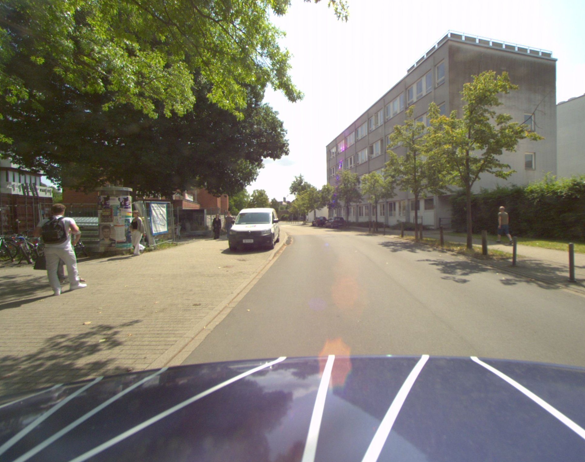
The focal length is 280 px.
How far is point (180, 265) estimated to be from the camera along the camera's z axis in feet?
32.2

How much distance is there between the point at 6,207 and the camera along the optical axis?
14213mm

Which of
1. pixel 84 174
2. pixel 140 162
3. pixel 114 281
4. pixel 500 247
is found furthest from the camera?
pixel 84 174

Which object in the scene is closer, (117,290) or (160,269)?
(117,290)

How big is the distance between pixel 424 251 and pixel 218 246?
980 centimetres

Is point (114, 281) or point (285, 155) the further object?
point (285, 155)

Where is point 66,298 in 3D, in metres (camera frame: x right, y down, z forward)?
(-4.42, 1.33, 6.37)

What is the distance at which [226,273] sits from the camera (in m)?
8.48

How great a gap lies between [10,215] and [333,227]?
26506mm

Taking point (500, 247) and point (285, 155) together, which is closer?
point (500, 247)

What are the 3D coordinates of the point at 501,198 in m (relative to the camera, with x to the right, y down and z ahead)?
(12.18, -1.89, 14.47)

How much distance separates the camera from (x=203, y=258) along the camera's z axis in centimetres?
1102

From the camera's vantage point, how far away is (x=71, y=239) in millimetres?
6035

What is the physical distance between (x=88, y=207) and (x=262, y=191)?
2192 cm

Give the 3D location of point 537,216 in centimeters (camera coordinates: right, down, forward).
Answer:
(1246, -70, 1244)

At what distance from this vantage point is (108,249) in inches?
435

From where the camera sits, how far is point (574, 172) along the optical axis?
28.6m

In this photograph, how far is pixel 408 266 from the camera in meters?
8.15

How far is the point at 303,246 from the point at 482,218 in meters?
11.6

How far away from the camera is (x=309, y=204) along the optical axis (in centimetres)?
4704

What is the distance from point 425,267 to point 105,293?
26.4ft

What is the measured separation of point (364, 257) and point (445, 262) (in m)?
2.79

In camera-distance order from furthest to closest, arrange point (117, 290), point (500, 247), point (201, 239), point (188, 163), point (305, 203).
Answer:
point (305, 203)
point (188, 163)
point (201, 239)
point (500, 247)
point (117, 290)
